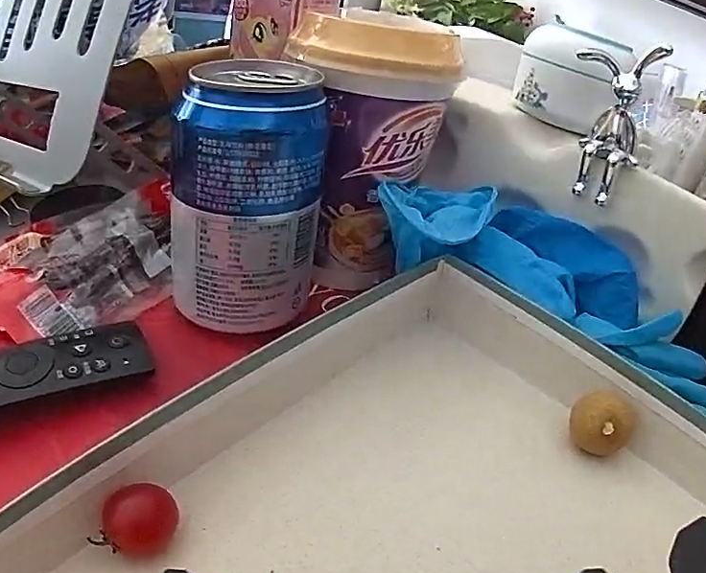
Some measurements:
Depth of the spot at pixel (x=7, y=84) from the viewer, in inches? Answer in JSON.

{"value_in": 11.0}

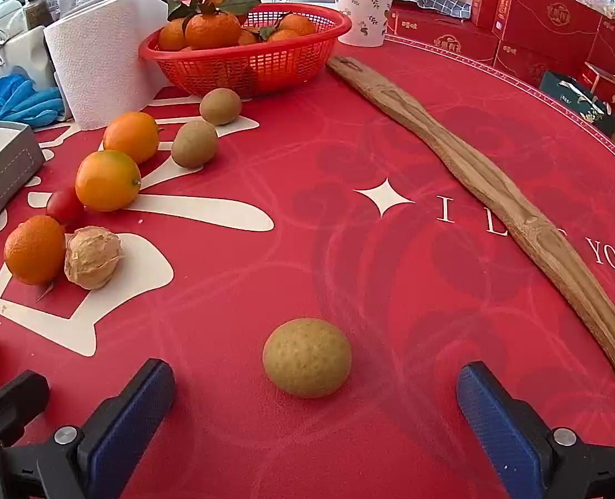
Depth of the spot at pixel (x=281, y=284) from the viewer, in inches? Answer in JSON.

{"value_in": 5.3}

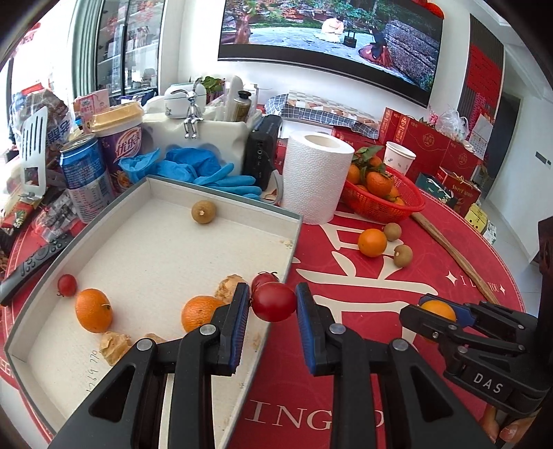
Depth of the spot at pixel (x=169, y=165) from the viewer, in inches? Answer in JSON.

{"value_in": 9.6}

